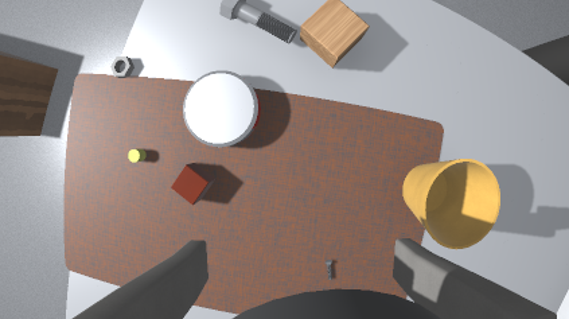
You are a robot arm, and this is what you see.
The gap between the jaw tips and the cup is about 27.3 cm.
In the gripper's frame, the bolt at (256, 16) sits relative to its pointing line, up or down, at 20.8 cm up.
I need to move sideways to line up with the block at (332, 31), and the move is 4.2 cm to the right.
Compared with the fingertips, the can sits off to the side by 7.7 cm to the left.
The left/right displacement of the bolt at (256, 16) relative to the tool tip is 4.0 cm to the left.
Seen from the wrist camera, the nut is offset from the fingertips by 22.1 cm to the left.
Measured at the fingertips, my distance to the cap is 28.6 cm.
